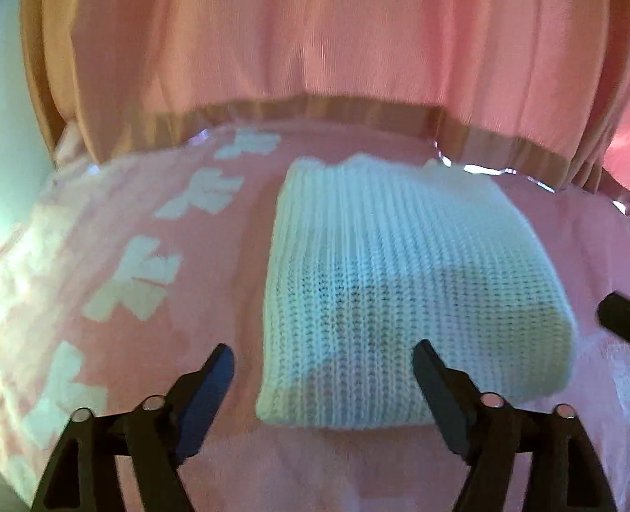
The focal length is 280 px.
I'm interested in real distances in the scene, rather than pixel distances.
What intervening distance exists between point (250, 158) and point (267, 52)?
0.562 feet

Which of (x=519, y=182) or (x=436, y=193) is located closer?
(x=436, y=193)

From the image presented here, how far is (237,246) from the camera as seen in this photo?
0.268 m

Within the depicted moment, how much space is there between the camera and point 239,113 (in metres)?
0.412

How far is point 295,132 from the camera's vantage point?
0.445 metres

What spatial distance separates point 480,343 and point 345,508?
12.6cm

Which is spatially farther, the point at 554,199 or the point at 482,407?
the point at 554,199

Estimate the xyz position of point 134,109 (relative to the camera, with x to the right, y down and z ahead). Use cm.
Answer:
(-30.0, -24.8, 35.3)

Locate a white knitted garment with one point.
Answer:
(396, 281)

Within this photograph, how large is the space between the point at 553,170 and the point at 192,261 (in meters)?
0.597

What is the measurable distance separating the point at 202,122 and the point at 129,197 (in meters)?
0.172

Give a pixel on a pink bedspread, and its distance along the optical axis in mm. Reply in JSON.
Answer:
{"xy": [304, 484], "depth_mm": 125}

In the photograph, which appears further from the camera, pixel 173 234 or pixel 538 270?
pixel 173 234

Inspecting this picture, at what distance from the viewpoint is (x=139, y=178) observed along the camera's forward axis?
36.4cm

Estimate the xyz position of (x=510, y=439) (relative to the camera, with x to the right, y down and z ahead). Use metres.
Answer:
(0.049, 0.045, 0.046)

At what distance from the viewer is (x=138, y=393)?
0.161 meters

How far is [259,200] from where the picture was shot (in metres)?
0.324

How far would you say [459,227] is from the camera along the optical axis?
18.3 cm

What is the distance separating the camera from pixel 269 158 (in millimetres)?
395
